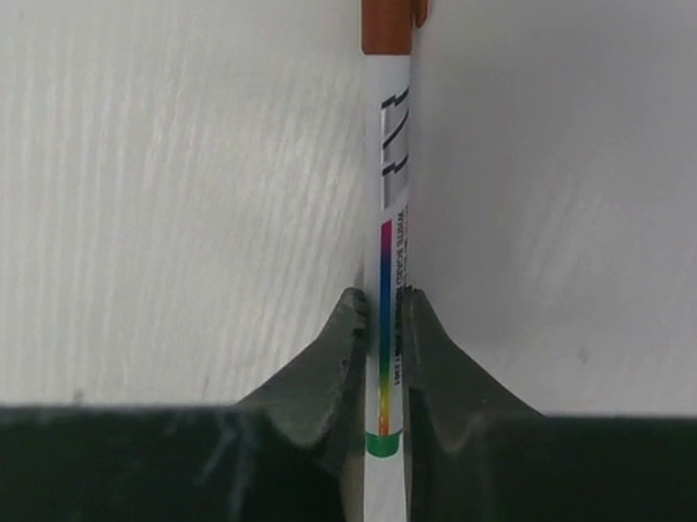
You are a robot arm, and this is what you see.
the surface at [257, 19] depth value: 13.3 cm
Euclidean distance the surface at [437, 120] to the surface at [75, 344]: 11.4 cm
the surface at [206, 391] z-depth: 16.7 cm
